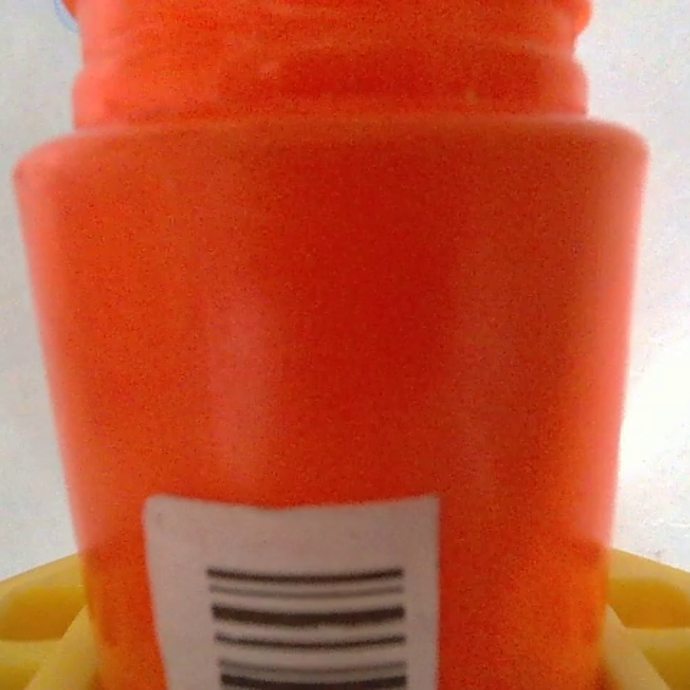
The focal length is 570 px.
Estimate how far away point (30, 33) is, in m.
0.146
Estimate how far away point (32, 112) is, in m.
0.153
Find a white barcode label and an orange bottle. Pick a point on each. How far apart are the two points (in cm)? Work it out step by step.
White barcode label: pixel (295, 597), depth ~ 4.9 cm
Orange bottle: pixel (331, 229), depth ~ 4.3 cm
Difference in the image plane ~ 3.1 cm
Depth difference = 4.9 - 4.3 = 0.6 cm
Total distance = sqrt(difference in the image plane**2 + depth difference**2) = sqrt(3.1**2 + 0.6**2) = 3.2 cm
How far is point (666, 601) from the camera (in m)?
0.068
